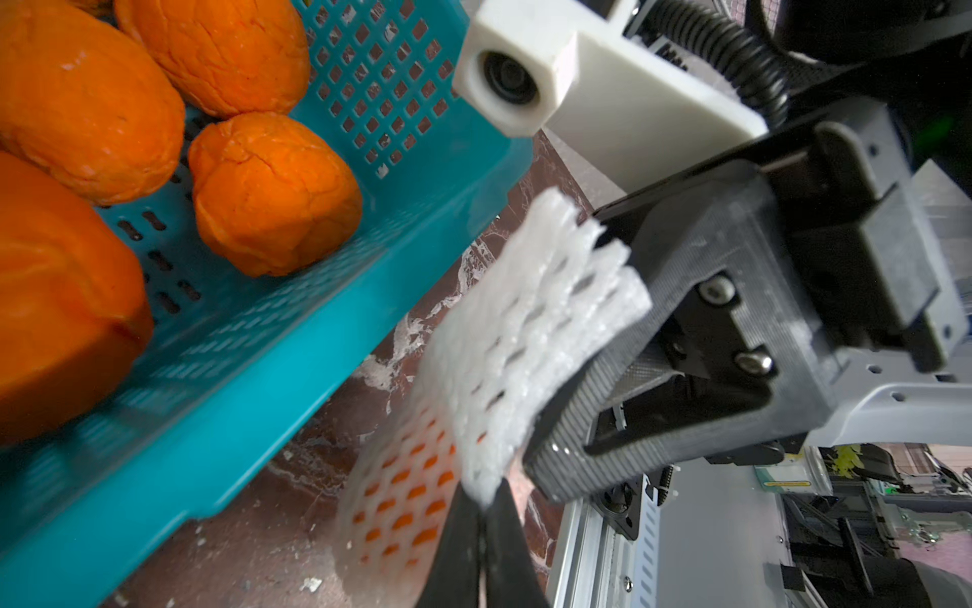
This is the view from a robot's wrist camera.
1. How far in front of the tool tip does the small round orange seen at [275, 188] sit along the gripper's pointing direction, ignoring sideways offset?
Roughly 69 mm.
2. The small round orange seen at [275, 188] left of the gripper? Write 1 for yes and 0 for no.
1
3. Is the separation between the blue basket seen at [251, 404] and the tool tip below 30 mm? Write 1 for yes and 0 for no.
0
